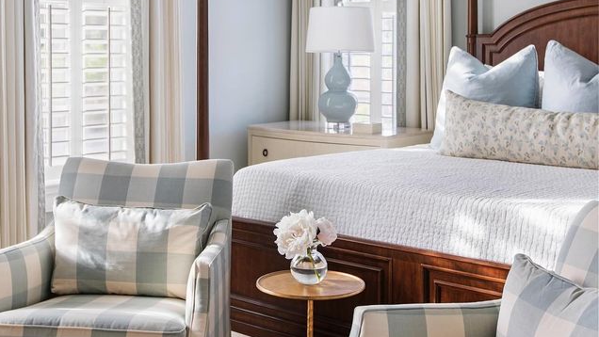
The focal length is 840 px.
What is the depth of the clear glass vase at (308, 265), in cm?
246.3
